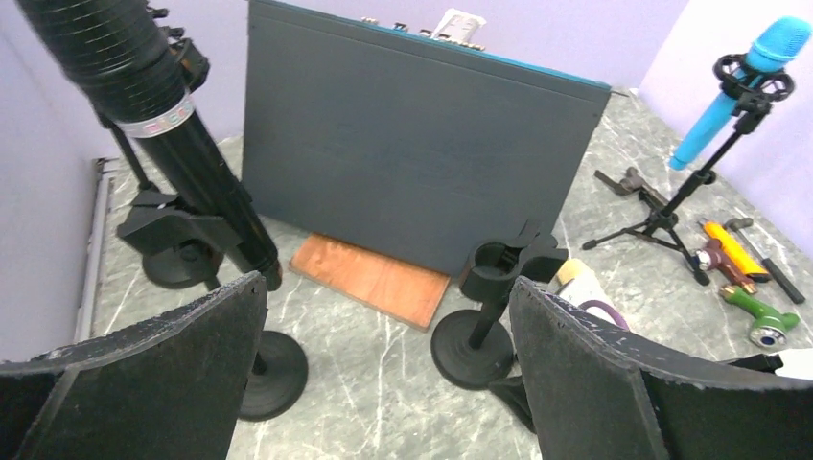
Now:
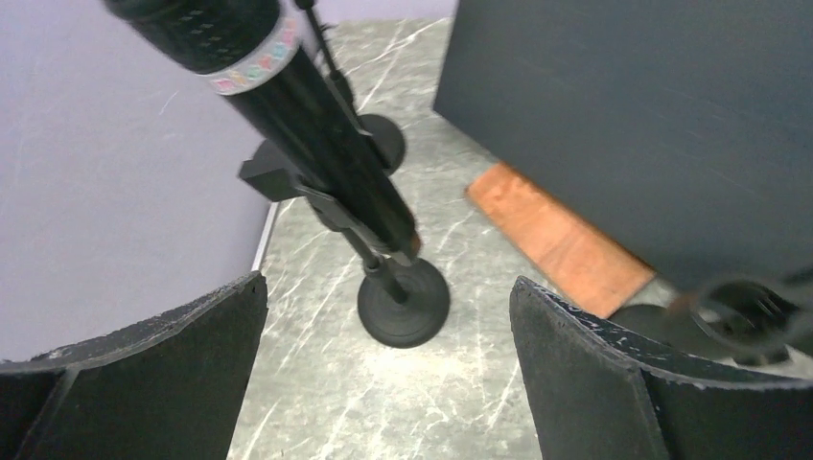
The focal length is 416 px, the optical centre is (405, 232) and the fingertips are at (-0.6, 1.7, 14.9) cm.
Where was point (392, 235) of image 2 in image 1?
[262, 256]
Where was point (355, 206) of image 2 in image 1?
[234, 230]
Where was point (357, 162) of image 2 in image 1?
[233, 191]
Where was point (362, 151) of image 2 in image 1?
[234, 187]
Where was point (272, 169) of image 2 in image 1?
[152, 223]
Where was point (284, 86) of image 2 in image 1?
[184, 133]
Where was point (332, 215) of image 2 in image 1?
[216, 241]
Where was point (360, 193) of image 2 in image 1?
[237, 218]
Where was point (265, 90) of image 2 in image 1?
[170, 135]
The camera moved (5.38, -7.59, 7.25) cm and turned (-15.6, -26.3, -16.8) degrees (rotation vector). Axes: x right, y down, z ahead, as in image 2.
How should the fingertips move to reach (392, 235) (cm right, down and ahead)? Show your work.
In image 1: (262, 256)
Lens distortion: small
Corrected for the turn = (262, 256) rotated by (15.6, 26.3, 16.8) degrees = (472, 128)
Shift in y = 128 - 235 = -107 px
Pixels from centre = 128 - 232 = -104 px
Depth = (focal length × move down - pixels from centre × move ahead) / shift = (416 × (-7.59) - (-104) × 7.25) / (-107) = (-3157.44 - (-754)) / (-107) = -2403.44 / (-107) = 22.5 cm
Right of the camera = (x - centre x) × depth / focal length = (392 - 405) × 22.5 / 416 = -0.7 cm
Down from the camera = (y - centre y) × depth / focal length = (235 - 232) × 22.5 / 416 = 0.2 cm
Offset = (right, down, depth) - fingertips = (-0.7, 0.2, 22.5) - (-0.6, 1.7, 14.9) = (-0.1, -1.5, 7.6) cm
Is that point where the fingertips would close? no
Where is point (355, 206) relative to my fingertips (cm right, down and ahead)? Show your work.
In image 1: (234, 230)
Lens distortion: small
Corrected for the turn = (234, 230) rotated by (15.6, 26.3, 16.8) degrees = (453, 96)
Shift in y = 96 - 206 = -110 px
Pixels from centre = 96 - 232 = -136 px
Depth = (focal length × move down - pixels from centre × move ahead) / shift = (416 × (-7.59) - (-136) × 7.25) / (-110) = (-3157.44 - (-986)) / (-110) = -2171.44 / (-110) = 19.7 cm
Right of the camera = (x - centre x) × depth / focal length = (355 - 405) × 19.7 / 416 = -2.4 cm
Down from the camera = (y - centre y) × depth / focal length = (206 - 232) × 19.7 / 416 = -1.2 cm
Offset = (right, down, depth) - fingertips = (-2.4, -1.2, 19.7) - (-0.6, 1.7, 14.9) = (-1.8, -2.9, 4.8) cm
Is that point where the fingertips would close? no
